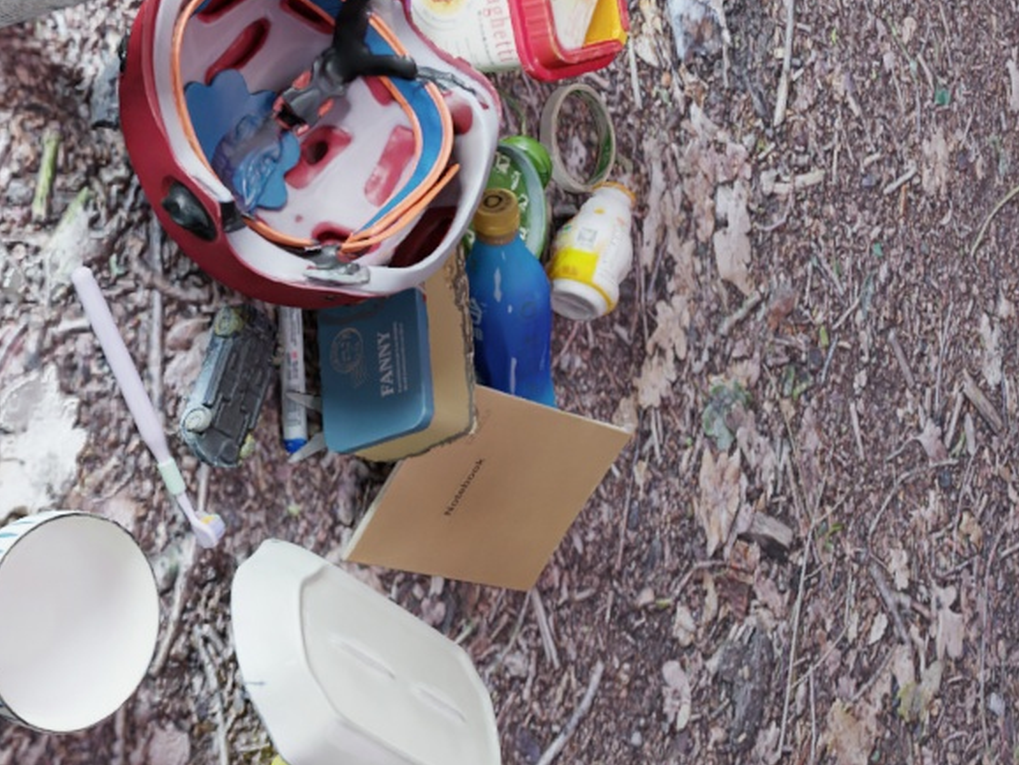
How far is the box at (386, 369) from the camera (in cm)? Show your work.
Edge pixels: (453, 252), (452, 441)
Real size ≈ 12.1 cm
Size in pixels = √((453 − 452)² + (441 − 252)²) = 189 px
Focal length ≈ 1620 px
Distance from the camera = focal length × real size ÷ size in pixels = 1620 × 12.1 ÷ 189 = 103.7 cm
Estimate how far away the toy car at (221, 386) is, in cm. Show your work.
Edge pixels: (260, 309), (202, 463)
Real size ≈ 10.1 cm
Size in pixels = √((260 − 202)² + (463 − 309)²) = 165 px
Distance from the camera = focal length × real size ÷ size in pixels = 1620 × 10.1 ÷ 165 = 99.2 cm
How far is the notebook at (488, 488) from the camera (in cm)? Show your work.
Edge pixels: (346, 557), (629, 433)
Real size ≈ 21.7 cm
Size in pixels = √((629 − 346)² + (557 − 433)²) = 309 px
Distance from the camera = focal length × real size ÷ size in pixels = 1620 × 21.7 ÷ 309 = 113.8 cm
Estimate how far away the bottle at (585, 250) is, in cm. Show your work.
Edge pixels: (613, 180), (573, 319)
Real size ≈ 11.2 cm
Size in pixels = √((613 − 573)² + (319 − 180)²) = 145 px
Distance from the camera = focal length × real size ÷ size in pixels = 1620 × 11.2 ÷ 145 = 125.1 cm
